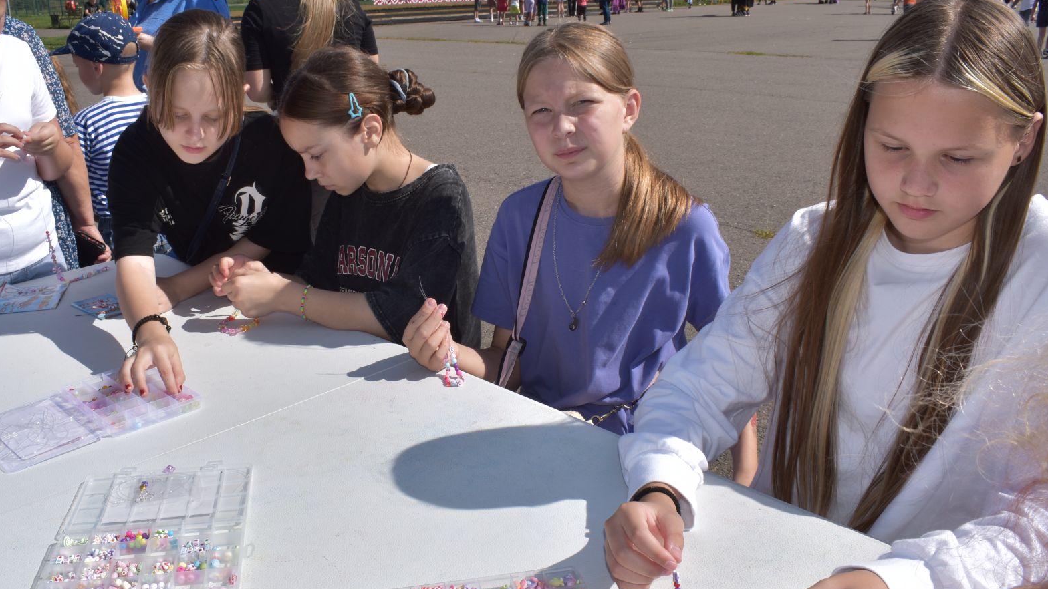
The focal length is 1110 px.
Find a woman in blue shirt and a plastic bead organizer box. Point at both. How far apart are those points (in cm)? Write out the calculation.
Woman in blue shirt: at (587, 251), depth ~ 163.2 cm
Plastic bead organizer box: at (146, 542), depth ~ 109.5 cm
Gap in the image plane ~ 58.8 cm
Depth gap = 163.2 - 109.5 = 53.7 cm
Distance = sqrt(gap in the image plane**2 + depth gap**2) = sqrt(58.8**2 + 53.7**2) = 79.6 cm
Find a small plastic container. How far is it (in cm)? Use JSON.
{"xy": [74, 420], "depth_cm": 132.2}
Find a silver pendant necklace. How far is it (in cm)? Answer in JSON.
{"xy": [557, 268], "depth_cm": 165.4}
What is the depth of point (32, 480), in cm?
120.6
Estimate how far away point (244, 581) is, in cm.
104.6
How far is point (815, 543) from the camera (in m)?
1.067
